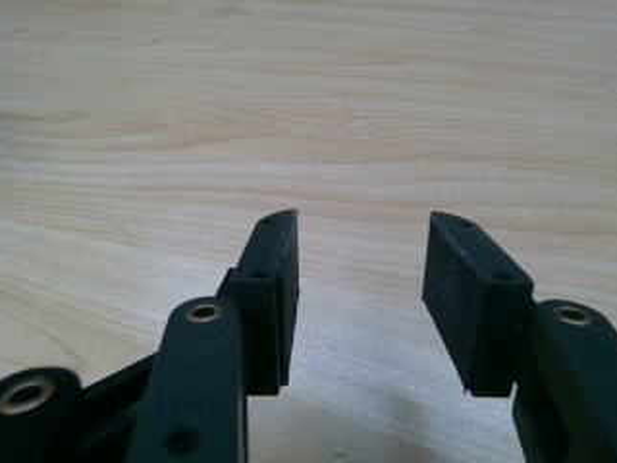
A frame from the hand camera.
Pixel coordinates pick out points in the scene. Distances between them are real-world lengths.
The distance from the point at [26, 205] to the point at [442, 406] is 0.20 m.
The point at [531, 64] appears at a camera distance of 0.26 m.
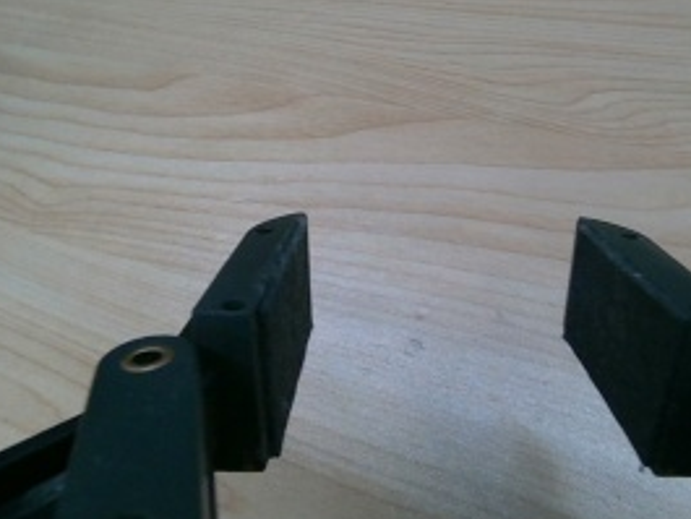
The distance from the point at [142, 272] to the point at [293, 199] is 0.05 m.
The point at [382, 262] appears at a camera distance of 0.16 m.
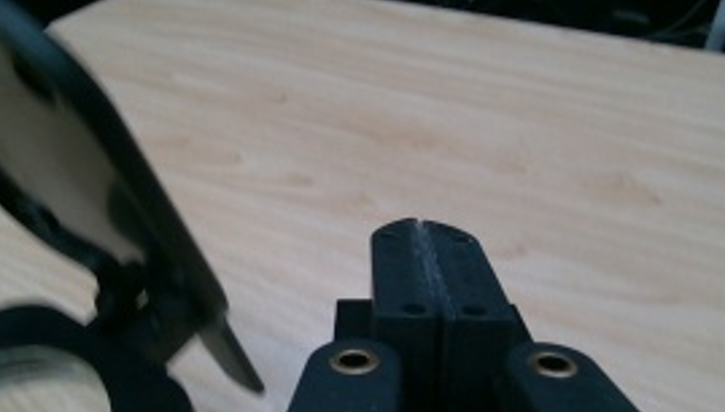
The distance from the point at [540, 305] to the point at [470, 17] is 0.30 m.
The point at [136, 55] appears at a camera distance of 0.47 m.
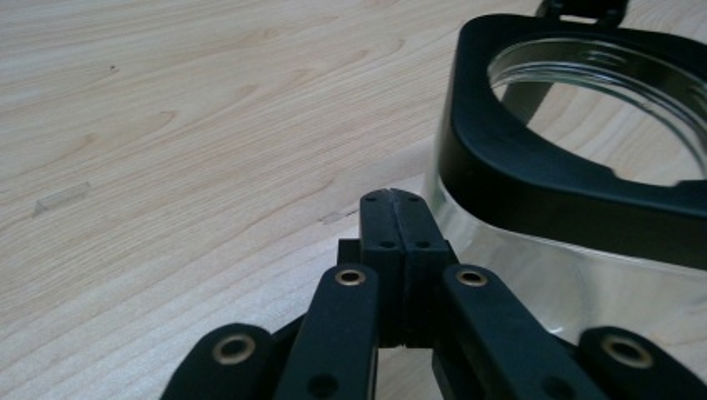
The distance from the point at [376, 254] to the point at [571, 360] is 0.04 m.
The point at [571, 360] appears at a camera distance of 0.05 m.
